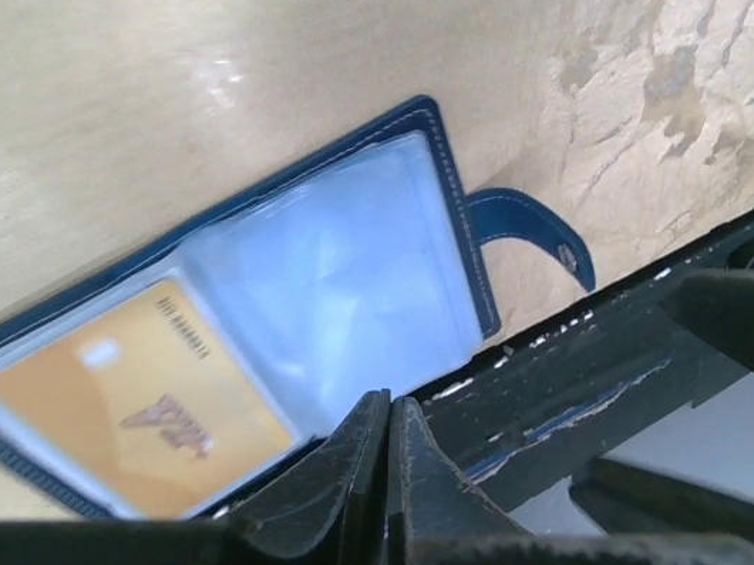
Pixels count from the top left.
Operator: With pixel columns counted from the left edge, is the centre column minus the card holder at pixel x=177, y=372's column negative or positive?
Robot: positive
Operator: After turning this image 90 degrees to the left, is the card holder at pixel x=177, y=372 in the bottom or top half?
Robot: bottom
